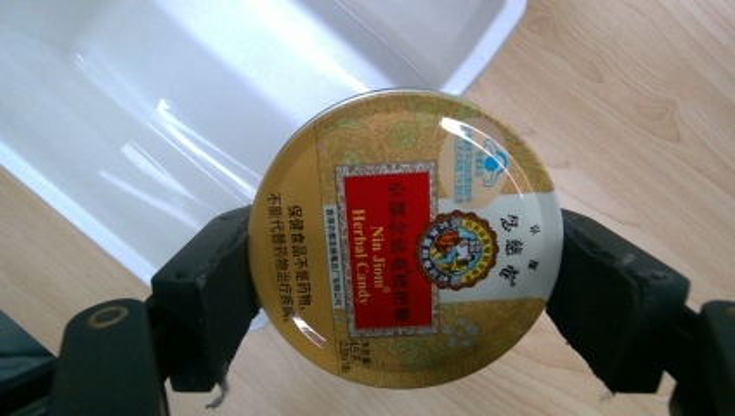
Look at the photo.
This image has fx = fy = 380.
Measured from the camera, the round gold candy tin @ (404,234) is 79 millimetres away.
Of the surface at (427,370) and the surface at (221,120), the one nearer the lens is the surface at (427,370).
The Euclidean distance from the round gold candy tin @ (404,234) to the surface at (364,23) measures 219 millimetres.
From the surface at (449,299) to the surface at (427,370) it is 18 millimetres.
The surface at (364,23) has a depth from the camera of 255 millimetres.
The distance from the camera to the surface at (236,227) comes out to 84 millimetres.
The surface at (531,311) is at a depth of 83 millimetres.
